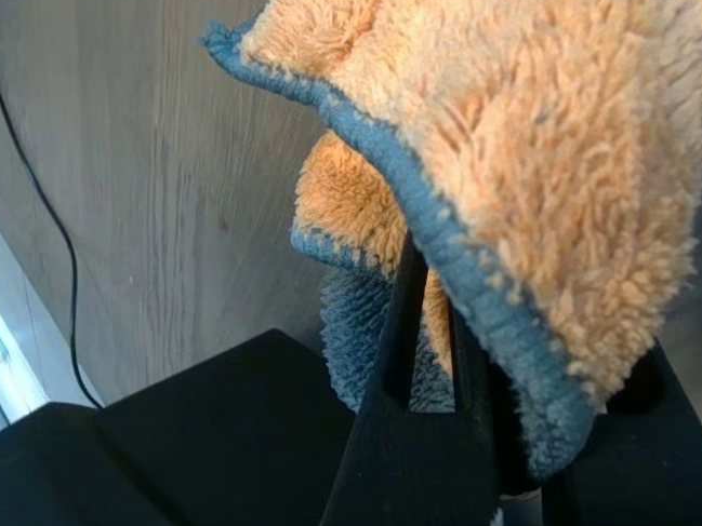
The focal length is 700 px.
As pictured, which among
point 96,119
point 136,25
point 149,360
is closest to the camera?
point 136,25

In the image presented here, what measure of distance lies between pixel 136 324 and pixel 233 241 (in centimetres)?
35.5

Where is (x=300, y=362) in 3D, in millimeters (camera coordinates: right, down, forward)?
(-27, 56, 401)

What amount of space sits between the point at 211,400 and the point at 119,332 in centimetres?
59.0

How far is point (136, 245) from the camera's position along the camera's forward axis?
0.713 metres

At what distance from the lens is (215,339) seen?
0.645 meters

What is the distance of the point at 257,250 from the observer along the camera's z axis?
50.0 cm

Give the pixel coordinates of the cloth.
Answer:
[550,78]

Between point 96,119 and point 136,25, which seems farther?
point 96,119

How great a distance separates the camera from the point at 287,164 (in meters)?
0.417

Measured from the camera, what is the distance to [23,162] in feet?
3.114

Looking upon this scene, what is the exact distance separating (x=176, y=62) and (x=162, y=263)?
24.9 cm

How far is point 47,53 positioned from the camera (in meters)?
0.693

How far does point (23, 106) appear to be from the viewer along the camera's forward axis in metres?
0.845

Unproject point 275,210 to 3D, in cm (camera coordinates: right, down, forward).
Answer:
(-4.7, -3.4, 45.4)

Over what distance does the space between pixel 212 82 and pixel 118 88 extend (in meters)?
0.175

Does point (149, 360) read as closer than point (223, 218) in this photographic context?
No

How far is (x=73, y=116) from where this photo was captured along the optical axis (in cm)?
71.4
